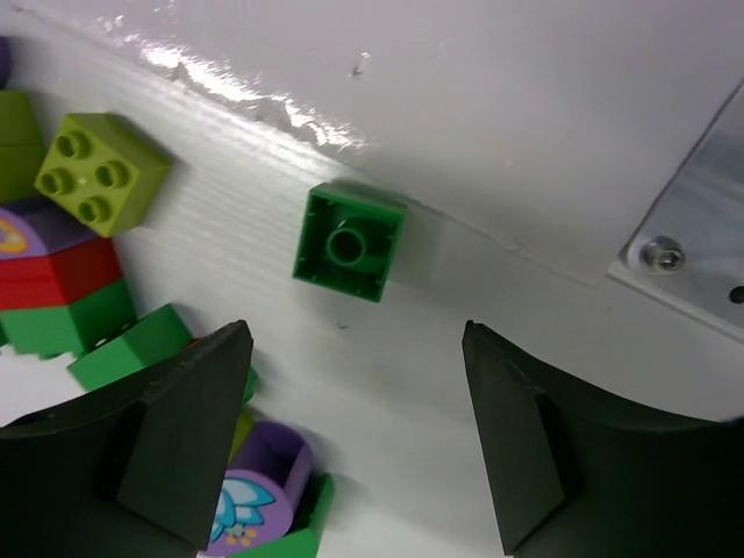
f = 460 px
Q: If the gripper were lined up over the small dark green lego at column 352, row 229 but meant to reach the small green brick at column 44, row 331, which way should it shift in the image, left or right?
A: left
Q: To bring the small dark green lego at column 352, row 229 toward the small green brick at column 44, row 331, should the gripper drag it leftward in the image?
A: yes
